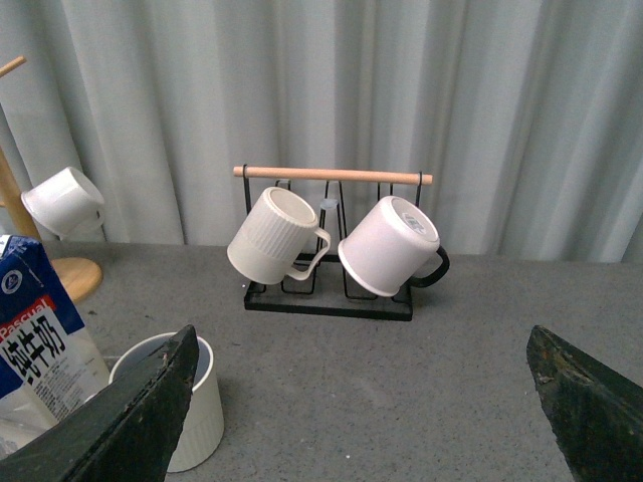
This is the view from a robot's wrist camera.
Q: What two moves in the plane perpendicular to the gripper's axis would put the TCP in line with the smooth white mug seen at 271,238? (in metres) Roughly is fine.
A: Left by 0.07 m; down by 0.15 m
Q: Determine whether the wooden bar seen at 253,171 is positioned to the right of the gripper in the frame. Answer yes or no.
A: No
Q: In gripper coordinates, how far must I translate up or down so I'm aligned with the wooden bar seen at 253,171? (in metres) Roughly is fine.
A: Down by 0.10 m
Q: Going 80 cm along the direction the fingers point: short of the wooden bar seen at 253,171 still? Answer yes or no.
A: No
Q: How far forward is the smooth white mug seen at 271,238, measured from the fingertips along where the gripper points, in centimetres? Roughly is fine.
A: 33 cm
